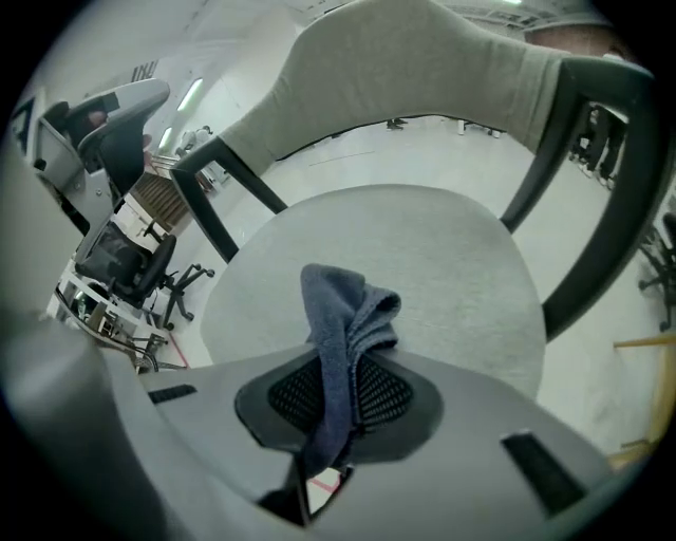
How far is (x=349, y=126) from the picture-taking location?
265 mm

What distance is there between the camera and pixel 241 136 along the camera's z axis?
219 mm

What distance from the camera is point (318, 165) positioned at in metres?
1.830

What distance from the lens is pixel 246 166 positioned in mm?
256

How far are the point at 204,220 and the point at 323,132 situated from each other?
29.0 cm

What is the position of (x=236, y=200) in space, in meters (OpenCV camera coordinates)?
(-1.587, -0.973, 1.991)

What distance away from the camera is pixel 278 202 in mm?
338

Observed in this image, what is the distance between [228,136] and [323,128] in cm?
18.8

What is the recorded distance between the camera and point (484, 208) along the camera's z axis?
6.69 inches

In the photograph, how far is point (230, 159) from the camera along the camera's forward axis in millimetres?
228

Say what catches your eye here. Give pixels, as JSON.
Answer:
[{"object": "blue-grey cloth", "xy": [345, 316]}]

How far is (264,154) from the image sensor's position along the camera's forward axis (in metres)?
0.268

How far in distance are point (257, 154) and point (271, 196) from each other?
3.68 inches

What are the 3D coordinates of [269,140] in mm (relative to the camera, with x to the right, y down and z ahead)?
(-149, -256, 255)

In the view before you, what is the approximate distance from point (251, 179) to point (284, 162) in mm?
3014
